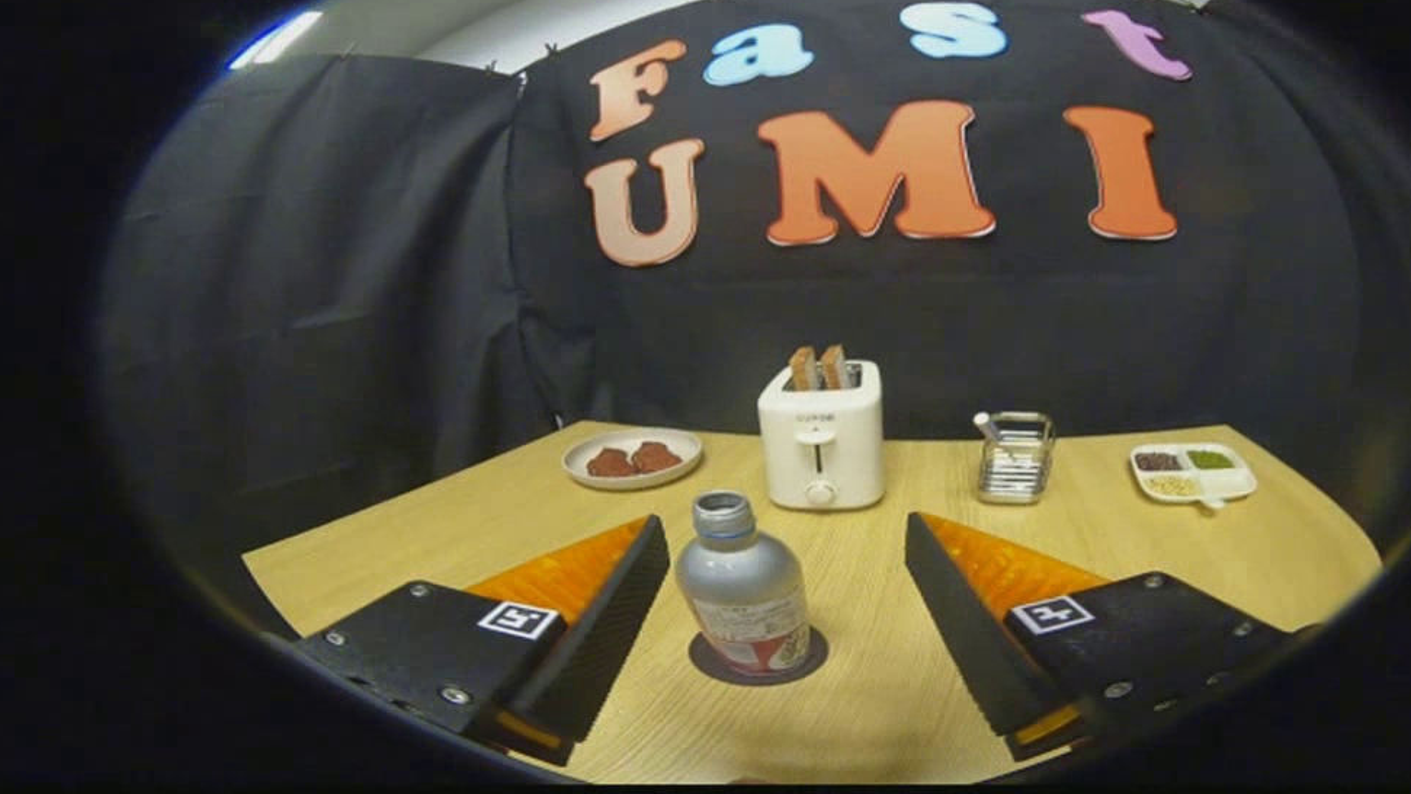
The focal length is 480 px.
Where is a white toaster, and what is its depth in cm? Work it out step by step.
Position in the image: (820, 425)
Endpoints: (761, 437), (880, 433)
Size in pixels = √((880 - 761)² + (437 - 433)²) = 119 px
Real size ≈ 13.2 cm
Depth = focal length × real size / size in pixels = 480 × 13.2 / 119 = 53.2 cm
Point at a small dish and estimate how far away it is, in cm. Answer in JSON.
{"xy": [619, 439], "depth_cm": 81.5}
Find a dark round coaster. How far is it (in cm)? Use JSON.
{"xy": [709, 662], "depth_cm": 29.0}
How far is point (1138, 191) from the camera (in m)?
0.566
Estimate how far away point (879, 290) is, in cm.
79.4
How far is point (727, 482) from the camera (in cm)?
64.7
